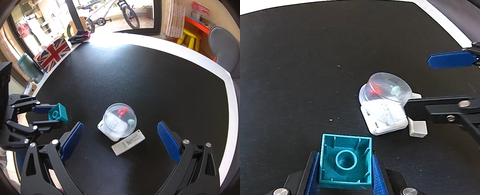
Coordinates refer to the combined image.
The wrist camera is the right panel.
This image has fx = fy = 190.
Please identify which of the teal toy brick at (346,163) and pixel (262,167) is nearest the camera. Reply in plain English.
Answer:
The teal toy brick at (346,163).
what's the real distance the teal toy brick at (346,163) to pixel (396,182)
Report lengths in millimetres. Reply in plain English.
Answer:
Just about 35 mm.
Roughly how far is pixel (296,135) from pixel (262,167) in the actual scene? Report lengths in millimetres. Reply in plain English.
Answer:
That's roughly 46 mm.
distance from camera to pixel (339,14)? Report lengths in millimetres. Reply in plain English.
Answer:
Maybe 316 mm.
Guess how far pixel (279,146) is from the lens. Report lengths in millimetres. Reply in plain English.
Answer:
Maybe 161 mm.
